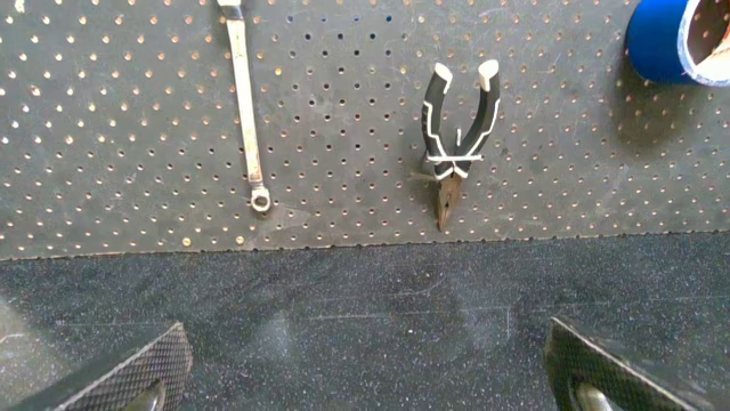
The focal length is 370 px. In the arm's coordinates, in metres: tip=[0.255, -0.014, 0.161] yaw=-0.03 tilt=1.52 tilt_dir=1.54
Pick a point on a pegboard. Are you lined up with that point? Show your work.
Pegboard: at (137, 171)
Where the gripper would land if lowered straight down: below the image
Offset right in the image ≈ -0.211 m
Offset up in the image ≈ 0.225 m
Image right, in the arm's axes = (cos(yaw), sin(yaw)) = (cos(-0.03), sin(-0.03)) = (1.000, -0.030)
Image up, in the arm's axes = (-sin(yaw), cos(yaw)) = (0.030, 1.000)
Move = offset right × image right + offset up × image up = -0.211 × (1.000, -0.030) + 0.225 × (0.030, 1.000) = (-0.204, 0.231) m
Goal = tip + move = (0.255, -0.014) + (-0.204, 0.231) = (0.051, 0.217) m
Length of the move = √((-0.204)² + 0.231²) = 0.308 m
Lined up (within 0.02 m)? 0.308 ≥ 0.02, so no
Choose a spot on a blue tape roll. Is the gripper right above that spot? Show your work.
Blue tape roll: at (667, 41)
Where the gripper would land if lowered straight down: below the image
Offset right in the image ≈ 0.215 m
Offset up in the image ≈ 0.246 m
Image right, in the arm's axes = (cos(yaw), sin(yaw)) = (cos(-0.03), sin(-0.03)) = (1.000, -0.030)
Image up, in the arm's axes = (-sin(yaw), cos(yaw)) = (0.030, 1.000)
Move = offset right × image right + offset up × image up = 0.215 × (1.000, -0.030) + 0.246 × (0.030, 1.000) = (0.222, 0.240) m
Goal = tip + move = (0.255, -0.014) + (0.222, 0.240) = (0.477, 0.226) m
Length of the move = √(0.222² + 0.240²) = 0.327 m
Lined up (within 0.02 m)? 0.327 ≥ 0.02, so no
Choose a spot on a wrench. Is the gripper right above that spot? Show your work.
Wrench: at (243, 103)
Where the gripper would land if lowered straight down: below the image
Offset right in the image ≈ -0.108 m
Offset up in the image ≈ 0.233 m
Image right, in the arm's axes = (cos(yaw), sin(yaw)) = (cos(-0.03), sin(-0.03)) = (1.000, -0.030)
Image up, in the arm's axes = (-sin(yaw), cos(yaw)) = (0.030, 1.000)
Move = offset right × image right + offset up × image up = -0.108 × (1.000, -0.030) + 0.233 × (0.030, 1.000) = (-0.101, 0.236) m
Goal = tip + move = (0.255, -0.014) + (-0.101, 0.236) = (0.154, 0.222) m
Length of the move = √((-0.101)² + 0.236²) = 0.257 m
Lined up (within 0.02 m)? 0.257 ≥ 0.02, so no
